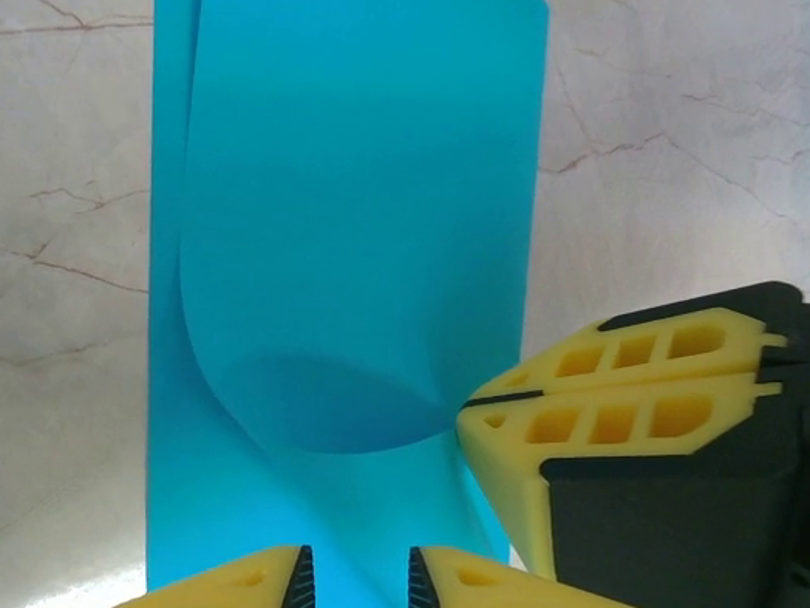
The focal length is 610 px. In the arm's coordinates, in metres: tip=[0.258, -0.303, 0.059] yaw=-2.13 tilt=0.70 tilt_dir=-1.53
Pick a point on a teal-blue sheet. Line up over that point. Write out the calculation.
Teal-blue sheet: pixel (345, 136)
Going straight down, the gripper lands at: (248, 504)
Error right in the image ≈ 0.023 m
Error up in the image ≈ 0.077 m
Image right, in the arm's axes = (cos(yaw), sin(yaw)) = (cos(-2.13), sin(-2.13)) = (-0.531, -0.848)
Image up, in the arm's axes = (-sin(yaw), cos(yaw)) = (0.848, -0.531)
Move = error right × image right + error up × image up = 0.023 × (-0.531, -0.848) + 0.077 × (0.848, -0.531) = (0.053, -0.060) m
Goal = tip + move = (0.258, -0.303) + (0.053, -0.060) = (0.311, -0.363) m
Distance to move = √(0.053² + (-0.060)²) = 0.080 m
Already lined up (within 0.02 m)? 0.080 ≥ 0.02, so no
